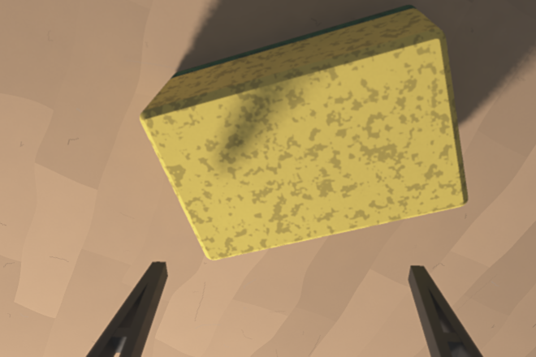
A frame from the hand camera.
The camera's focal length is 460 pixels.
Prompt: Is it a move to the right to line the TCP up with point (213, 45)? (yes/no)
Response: No

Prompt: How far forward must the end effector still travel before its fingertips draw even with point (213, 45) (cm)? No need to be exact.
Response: 6 cm

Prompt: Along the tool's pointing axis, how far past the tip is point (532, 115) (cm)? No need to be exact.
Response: 5 cm

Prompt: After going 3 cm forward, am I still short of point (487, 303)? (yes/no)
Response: Yes

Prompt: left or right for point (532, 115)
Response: Right

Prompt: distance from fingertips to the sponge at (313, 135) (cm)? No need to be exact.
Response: 4 cm

